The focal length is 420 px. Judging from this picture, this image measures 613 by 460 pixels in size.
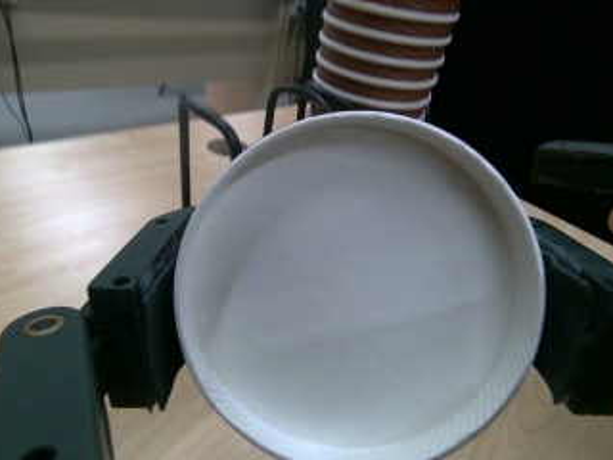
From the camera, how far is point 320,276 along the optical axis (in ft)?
0.284

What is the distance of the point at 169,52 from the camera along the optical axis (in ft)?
5.070

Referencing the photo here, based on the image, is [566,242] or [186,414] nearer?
[566,242]

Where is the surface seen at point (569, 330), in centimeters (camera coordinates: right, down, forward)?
(4.8, 1.8, 7.6)

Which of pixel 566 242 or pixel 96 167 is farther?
pixel 96 167

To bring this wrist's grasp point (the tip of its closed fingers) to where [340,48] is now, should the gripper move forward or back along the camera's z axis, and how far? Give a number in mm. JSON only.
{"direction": "forward", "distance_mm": 157}

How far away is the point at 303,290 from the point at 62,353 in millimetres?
44

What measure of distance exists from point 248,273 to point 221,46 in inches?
70.06

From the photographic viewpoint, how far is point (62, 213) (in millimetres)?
338

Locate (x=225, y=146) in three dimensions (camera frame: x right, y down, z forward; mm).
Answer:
(-96, -99, 490)

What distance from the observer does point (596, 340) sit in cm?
7.2

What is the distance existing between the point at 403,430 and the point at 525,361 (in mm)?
26

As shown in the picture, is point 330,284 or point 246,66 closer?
point 330,284

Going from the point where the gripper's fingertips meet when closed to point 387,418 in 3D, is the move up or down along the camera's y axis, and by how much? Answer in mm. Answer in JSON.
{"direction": "down", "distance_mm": 35}

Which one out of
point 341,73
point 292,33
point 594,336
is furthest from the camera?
point 292,33

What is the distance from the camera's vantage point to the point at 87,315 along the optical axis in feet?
0.247

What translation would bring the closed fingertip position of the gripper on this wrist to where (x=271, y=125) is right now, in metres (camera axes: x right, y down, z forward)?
(-0.036, -0.082, 0.207)

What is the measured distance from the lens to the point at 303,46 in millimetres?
1775

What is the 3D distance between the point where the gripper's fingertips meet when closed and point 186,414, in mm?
161

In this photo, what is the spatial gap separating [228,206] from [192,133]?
17.83 inches

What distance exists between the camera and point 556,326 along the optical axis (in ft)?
0.263

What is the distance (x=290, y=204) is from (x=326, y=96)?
8.37 inches

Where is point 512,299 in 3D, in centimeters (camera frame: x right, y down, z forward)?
(4.1, 1.4, 8.3)

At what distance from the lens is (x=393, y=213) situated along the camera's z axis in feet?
0.284

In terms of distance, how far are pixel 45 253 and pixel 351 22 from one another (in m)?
0.265

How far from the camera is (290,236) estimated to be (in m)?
0.086

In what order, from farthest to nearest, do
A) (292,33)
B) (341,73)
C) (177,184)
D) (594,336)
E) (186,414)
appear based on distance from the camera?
(292,33), (177,184), (341,73), (186,414), (594,336)
